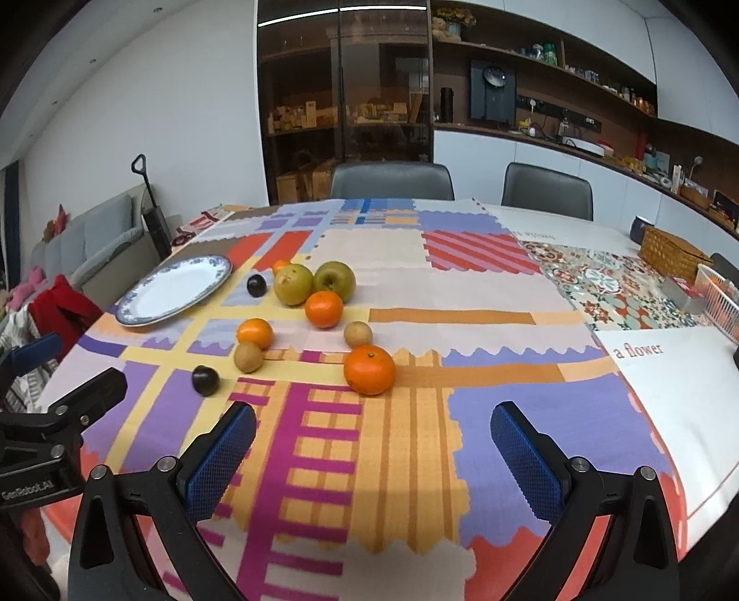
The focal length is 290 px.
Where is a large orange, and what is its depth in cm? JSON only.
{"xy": [368, 366], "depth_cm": 21.5}
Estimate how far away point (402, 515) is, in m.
0.148
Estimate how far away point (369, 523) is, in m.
0.144
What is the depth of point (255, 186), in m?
1.595
